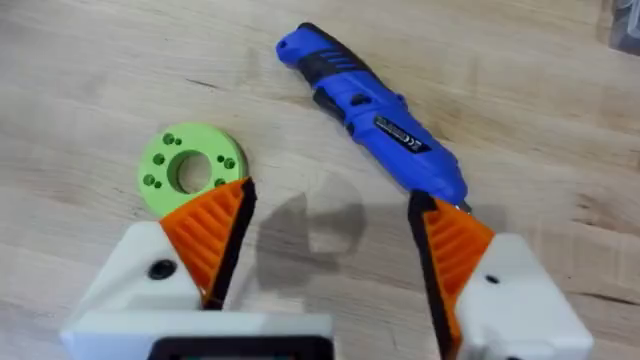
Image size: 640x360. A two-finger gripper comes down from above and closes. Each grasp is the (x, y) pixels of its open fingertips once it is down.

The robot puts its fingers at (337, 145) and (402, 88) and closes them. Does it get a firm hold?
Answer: Yes

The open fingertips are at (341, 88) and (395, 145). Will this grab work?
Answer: No

